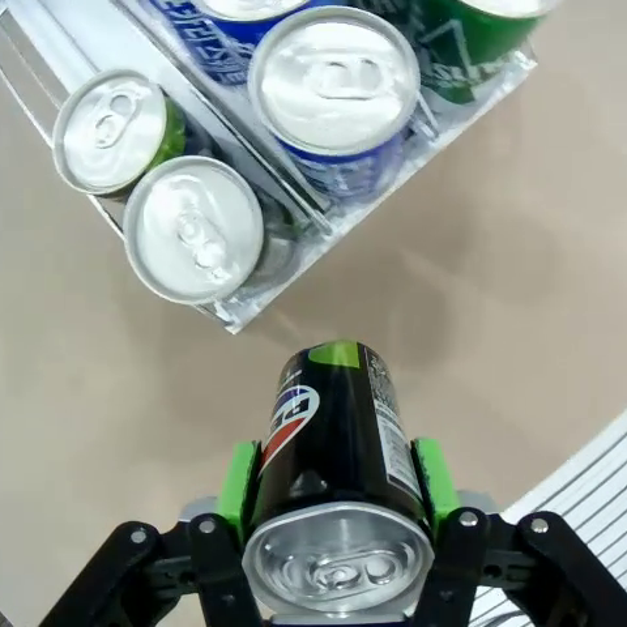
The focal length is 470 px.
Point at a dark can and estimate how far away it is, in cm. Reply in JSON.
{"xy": [338, 542], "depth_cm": 10.3}
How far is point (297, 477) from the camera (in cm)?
11.3
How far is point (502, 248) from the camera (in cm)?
27.7
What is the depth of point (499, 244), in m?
0.277
